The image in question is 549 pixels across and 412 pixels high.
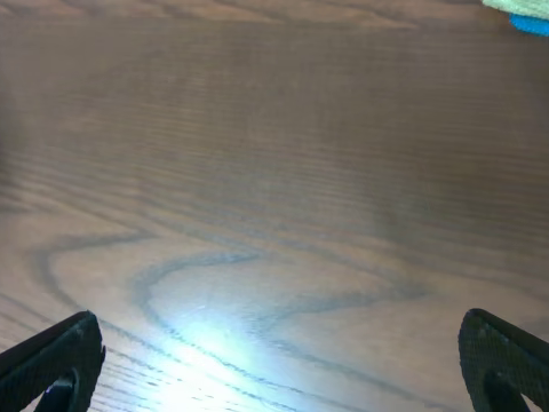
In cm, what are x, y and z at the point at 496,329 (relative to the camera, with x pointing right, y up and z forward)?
(4.9, -2.7, 8.1)

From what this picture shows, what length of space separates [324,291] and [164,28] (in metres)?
0.248

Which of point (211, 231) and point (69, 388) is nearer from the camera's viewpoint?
point (69, 388)

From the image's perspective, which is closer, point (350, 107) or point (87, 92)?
point (350, 107)

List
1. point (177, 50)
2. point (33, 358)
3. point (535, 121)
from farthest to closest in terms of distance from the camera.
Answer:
point (177, 50)
point (535, 121)
point (33, 358)

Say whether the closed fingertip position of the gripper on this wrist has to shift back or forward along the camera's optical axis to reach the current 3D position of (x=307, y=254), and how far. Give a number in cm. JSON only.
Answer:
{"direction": "forward", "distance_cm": 15.6}

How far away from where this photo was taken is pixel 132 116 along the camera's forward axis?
0.300 m

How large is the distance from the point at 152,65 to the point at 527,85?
0.903ft

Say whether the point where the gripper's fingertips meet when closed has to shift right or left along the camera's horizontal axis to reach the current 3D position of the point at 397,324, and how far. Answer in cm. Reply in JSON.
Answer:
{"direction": "right", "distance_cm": 7.7}

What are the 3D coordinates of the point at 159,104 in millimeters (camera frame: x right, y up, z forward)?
(-92, 81, 296)

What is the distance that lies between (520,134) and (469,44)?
71 mm

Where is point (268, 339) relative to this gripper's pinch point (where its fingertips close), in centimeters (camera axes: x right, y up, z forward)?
(-0.4, -5.4, 15.2)

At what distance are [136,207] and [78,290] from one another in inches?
3.06

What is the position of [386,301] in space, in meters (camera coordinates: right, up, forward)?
(0.071, -0.060, 0.235)

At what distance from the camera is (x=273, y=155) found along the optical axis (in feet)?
0.880

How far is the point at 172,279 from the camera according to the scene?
0.269 m

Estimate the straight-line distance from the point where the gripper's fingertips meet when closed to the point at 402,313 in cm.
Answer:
16.1

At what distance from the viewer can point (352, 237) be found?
0.808 ft

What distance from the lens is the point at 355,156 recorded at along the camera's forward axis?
25.5 centimetres

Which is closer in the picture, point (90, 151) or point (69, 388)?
point (69, 388)

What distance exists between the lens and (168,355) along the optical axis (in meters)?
0.260

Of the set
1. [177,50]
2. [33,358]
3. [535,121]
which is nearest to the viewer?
[33,358]

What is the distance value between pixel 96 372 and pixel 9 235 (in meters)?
0.277

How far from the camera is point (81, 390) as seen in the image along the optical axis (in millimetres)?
86

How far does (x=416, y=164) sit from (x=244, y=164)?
0.392ft

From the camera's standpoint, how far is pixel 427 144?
0.246m

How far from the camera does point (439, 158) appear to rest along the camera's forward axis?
243 mm
